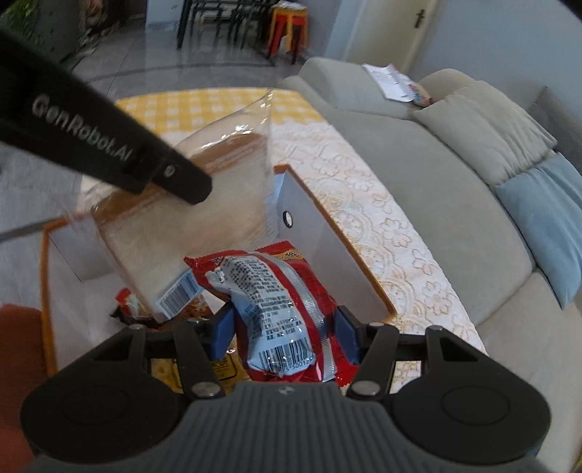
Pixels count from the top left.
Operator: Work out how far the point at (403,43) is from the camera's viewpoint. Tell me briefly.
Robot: Roughly 201.8 centimeters from the viewpoint.
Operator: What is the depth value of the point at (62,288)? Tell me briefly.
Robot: It's 21.6 centimeters away.
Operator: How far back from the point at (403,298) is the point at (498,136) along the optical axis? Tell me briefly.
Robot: About 28.5 centimeters.
